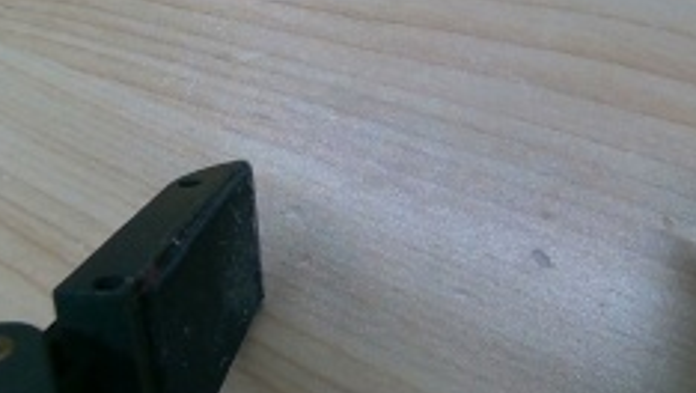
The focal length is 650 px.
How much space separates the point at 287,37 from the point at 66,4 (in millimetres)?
47

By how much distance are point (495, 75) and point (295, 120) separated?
3.8 centimetres

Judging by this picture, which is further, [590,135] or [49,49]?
[49,49]

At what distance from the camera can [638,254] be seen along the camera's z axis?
0.101 meters

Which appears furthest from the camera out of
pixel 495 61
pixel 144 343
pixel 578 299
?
pixel 495 61

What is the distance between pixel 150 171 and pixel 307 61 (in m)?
0.035

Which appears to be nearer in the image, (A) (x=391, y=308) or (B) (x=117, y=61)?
(A) (x=391, y=308)

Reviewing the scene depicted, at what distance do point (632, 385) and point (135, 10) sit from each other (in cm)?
11.7

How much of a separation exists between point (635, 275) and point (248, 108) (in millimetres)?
75

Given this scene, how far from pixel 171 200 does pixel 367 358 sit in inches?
1.53

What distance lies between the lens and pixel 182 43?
13.2cm

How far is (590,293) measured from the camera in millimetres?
100

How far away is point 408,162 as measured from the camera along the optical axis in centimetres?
11.4

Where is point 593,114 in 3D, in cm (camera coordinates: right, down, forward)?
(4.5, -1.5, 11.4)

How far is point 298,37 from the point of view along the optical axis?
13.0 cm

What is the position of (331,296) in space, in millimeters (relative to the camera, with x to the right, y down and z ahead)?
(-2, 16, 105)

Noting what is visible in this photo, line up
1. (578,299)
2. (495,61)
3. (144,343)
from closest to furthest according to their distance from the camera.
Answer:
1. (144,343)
2. (578,299)
3. (495,61)

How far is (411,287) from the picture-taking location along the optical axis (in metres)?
0.104

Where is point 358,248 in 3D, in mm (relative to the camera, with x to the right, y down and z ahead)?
(2, 9, 108)

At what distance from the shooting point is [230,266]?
0.084 metres

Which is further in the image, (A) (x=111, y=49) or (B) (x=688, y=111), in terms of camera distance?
(A) (x=111, y=49)

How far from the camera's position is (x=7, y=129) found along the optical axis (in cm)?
12.8

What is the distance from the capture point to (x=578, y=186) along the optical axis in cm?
10.8
